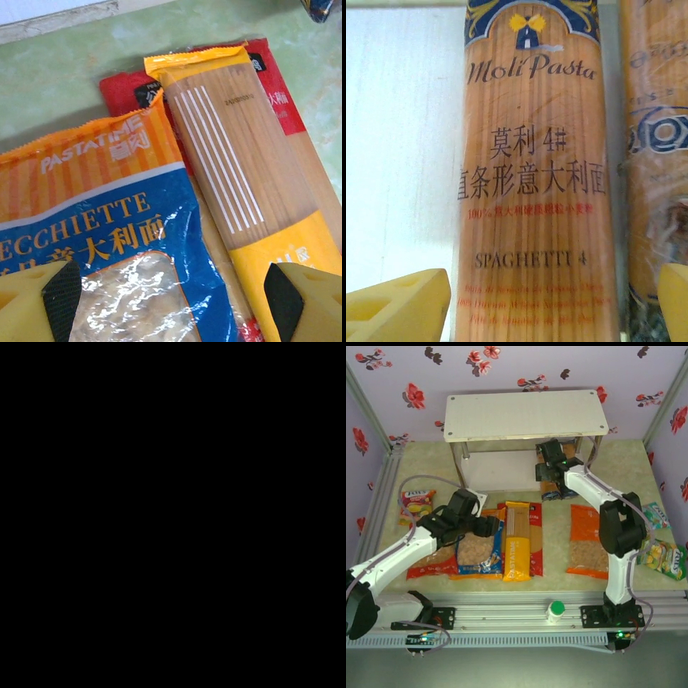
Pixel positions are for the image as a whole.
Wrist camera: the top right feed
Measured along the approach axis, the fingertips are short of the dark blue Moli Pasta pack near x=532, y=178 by 4.0 cm.
